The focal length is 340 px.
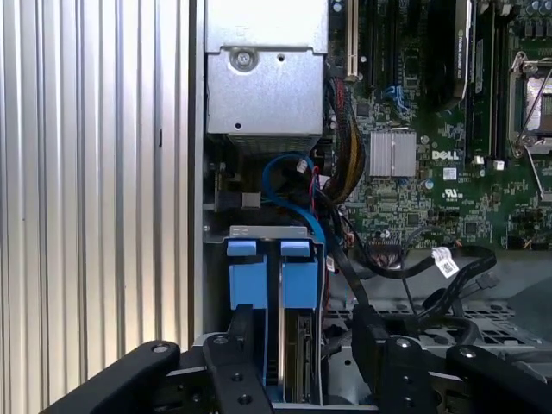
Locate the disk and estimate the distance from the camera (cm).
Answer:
(299, 357), 20.3 cm

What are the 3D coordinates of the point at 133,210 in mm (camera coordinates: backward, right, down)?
(-352, -149, -1)

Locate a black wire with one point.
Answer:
(431, 260)

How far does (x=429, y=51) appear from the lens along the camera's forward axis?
1.000 ft

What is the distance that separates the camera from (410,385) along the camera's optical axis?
0.086m

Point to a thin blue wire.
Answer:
(298, 209)

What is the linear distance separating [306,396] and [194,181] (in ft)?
0.469

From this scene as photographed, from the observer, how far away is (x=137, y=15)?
1.128ft

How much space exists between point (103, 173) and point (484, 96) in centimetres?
37.6

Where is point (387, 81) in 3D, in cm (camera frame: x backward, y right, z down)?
(-32.5, 10.6, -12.4)

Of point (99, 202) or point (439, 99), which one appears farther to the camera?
point (99, 202)

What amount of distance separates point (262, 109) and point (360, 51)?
0.621 ft

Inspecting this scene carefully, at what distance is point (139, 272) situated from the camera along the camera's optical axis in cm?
35.6

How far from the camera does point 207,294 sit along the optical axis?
199mm

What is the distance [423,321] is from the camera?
0.497 feet

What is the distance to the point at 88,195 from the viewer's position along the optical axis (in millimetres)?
349

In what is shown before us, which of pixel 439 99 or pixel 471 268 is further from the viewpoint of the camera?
pixel 439 99

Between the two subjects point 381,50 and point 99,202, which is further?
point 99,202

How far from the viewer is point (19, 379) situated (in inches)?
14.12

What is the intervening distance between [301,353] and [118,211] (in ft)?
0.810
